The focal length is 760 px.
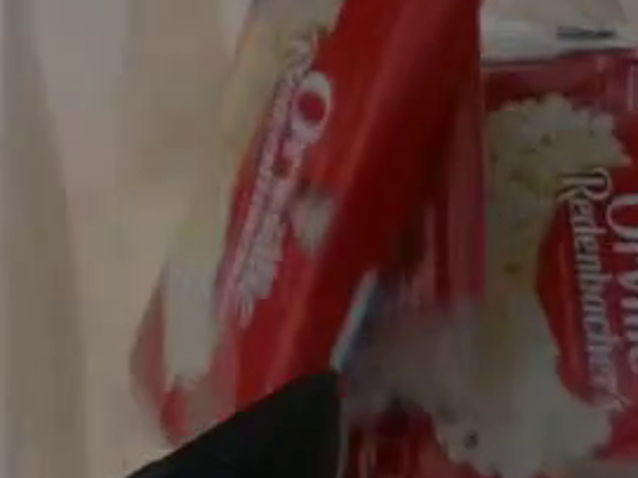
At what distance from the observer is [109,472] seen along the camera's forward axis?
0.785 feet

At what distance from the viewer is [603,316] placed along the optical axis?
0.634 feet

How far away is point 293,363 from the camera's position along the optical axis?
0.152 m

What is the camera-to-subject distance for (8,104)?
33.0 centimetres

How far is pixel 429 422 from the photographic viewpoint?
197 millimetres

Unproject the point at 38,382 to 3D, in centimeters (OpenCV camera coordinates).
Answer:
(-8.8, 4.7, 26.3)

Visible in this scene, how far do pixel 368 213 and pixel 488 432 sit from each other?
0.077m

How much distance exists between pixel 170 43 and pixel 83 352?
126 mm

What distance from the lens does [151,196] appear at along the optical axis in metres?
0.283

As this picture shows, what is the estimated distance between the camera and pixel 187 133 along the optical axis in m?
0.291

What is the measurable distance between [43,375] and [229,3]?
0.155 metres

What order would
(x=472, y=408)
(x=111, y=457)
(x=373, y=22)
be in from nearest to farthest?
(x=373, y=22) < (x=472, y=408) < (x=111, y=457)

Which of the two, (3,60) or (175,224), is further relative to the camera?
(3,60)

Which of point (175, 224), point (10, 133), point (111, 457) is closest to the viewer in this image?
point (111, 457)

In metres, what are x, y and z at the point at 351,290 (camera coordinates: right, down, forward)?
(0.007, 0.010, 0.151)

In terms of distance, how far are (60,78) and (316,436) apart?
26.8 cm

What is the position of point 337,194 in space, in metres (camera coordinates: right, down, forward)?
(0.004, -0.009, 0.151)

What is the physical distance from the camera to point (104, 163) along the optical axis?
0.977 ft

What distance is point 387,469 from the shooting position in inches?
7.70

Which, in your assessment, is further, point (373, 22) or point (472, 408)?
point (472, 408)

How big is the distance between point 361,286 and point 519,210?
83 millimetres

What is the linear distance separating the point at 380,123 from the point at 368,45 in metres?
0.018

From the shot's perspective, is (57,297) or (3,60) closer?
(57,297)
